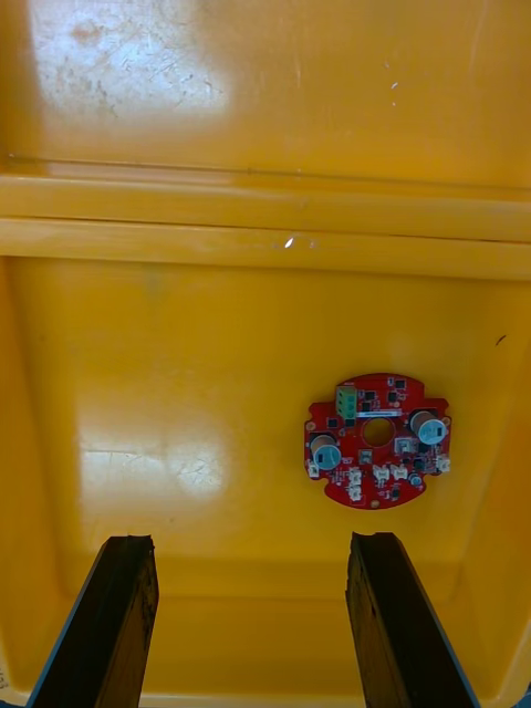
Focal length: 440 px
Q1. Judge whether point 381,21 lies more than 10 cm away from the camera.
A1. Yep.

Q2. Checking: how far is point 132,180 from point 381,21?
A2. 13.9 cm.

Q3. I'd like the distance from the camera to point 339,295.
A3. 24.4 cm.

Q4. Please tell me the depth of point 132,180 as seen from the camera.
A4. 16.4 cm.

Q5. Quick one: depth of point 96,159?
A5. 21.7 cm.

Q6. Would you say point 79,160 lies more than 50 cm from where the camera is?
A6. Nope.

Q7. In the actual world, point 241,249 is how far from point 96,159?
A7. 10.3 cm.

